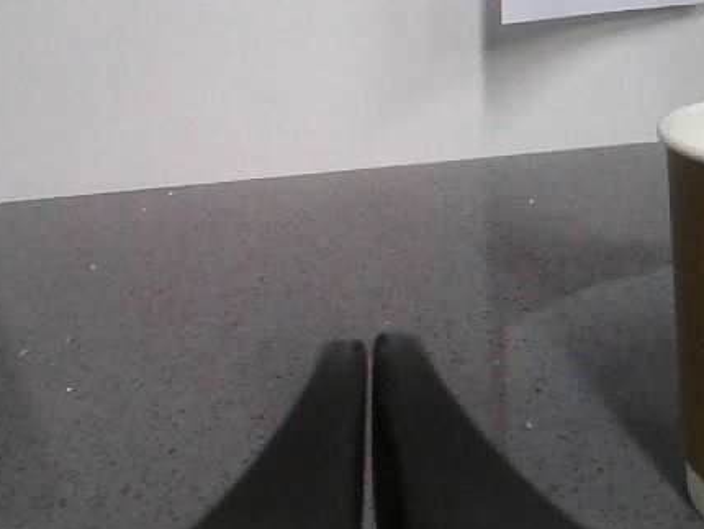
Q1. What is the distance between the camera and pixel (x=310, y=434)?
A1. 3.6 in

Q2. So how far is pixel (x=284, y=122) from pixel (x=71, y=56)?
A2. 6.6 in

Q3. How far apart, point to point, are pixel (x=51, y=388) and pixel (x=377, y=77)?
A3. 14.5 in

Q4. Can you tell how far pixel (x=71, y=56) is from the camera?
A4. 24.1 in

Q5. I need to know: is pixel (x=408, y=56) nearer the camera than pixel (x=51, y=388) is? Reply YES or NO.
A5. NO

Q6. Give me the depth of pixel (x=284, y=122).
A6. 25.4 in

